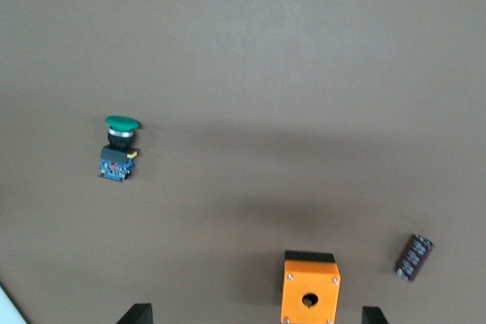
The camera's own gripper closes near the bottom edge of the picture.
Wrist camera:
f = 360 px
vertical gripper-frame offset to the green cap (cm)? 10.3 up
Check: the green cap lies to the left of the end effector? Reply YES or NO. YES
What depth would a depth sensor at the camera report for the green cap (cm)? 43.6
